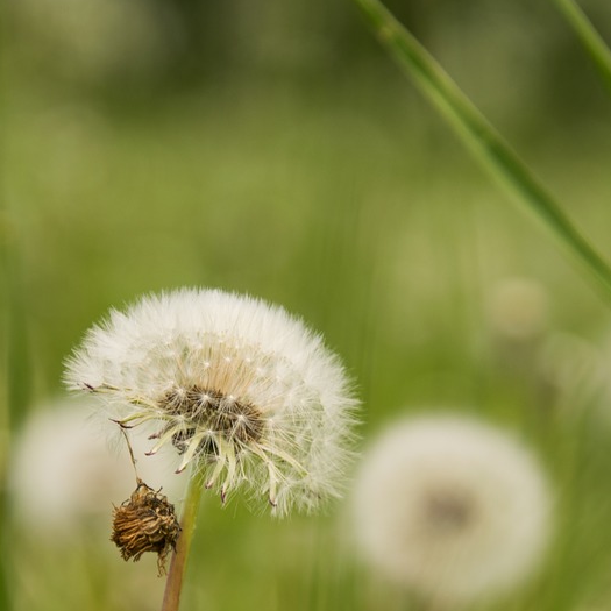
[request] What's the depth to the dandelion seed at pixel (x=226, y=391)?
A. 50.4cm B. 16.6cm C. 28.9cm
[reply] C
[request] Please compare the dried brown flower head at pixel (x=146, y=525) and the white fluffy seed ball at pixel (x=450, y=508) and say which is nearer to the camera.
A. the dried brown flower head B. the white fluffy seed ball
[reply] A
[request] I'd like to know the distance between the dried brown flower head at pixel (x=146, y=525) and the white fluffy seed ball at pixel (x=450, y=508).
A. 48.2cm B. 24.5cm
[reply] B
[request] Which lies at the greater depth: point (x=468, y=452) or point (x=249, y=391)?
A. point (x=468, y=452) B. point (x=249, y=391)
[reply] A
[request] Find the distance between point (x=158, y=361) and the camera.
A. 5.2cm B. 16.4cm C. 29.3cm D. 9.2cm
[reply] C
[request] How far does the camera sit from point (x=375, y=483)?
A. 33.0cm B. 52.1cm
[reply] B
